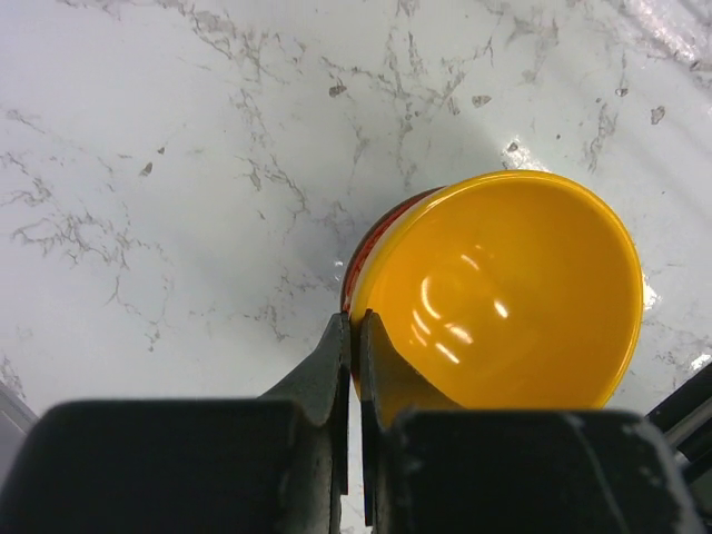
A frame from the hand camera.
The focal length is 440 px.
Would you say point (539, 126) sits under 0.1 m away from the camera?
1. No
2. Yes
1.
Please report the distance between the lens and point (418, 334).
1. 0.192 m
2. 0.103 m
1.
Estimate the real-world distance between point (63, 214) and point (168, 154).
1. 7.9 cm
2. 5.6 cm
1.
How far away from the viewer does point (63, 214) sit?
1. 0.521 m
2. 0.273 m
2.
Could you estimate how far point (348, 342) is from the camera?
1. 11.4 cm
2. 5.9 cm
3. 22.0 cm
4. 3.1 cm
1.
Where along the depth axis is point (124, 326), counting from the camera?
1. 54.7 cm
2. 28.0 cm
2.
